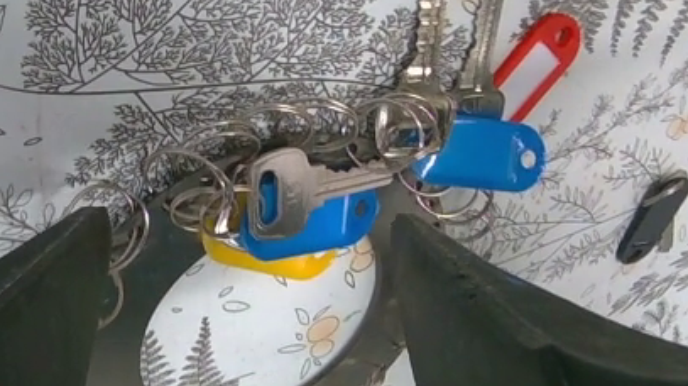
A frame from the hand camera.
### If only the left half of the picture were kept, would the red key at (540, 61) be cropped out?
Yes.

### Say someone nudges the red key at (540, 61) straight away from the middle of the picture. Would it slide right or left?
Right.

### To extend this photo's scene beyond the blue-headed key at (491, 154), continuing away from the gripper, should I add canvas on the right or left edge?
Right.

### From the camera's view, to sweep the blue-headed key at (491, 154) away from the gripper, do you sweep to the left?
No.

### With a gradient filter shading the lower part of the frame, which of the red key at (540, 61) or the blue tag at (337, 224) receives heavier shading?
The blue tag.

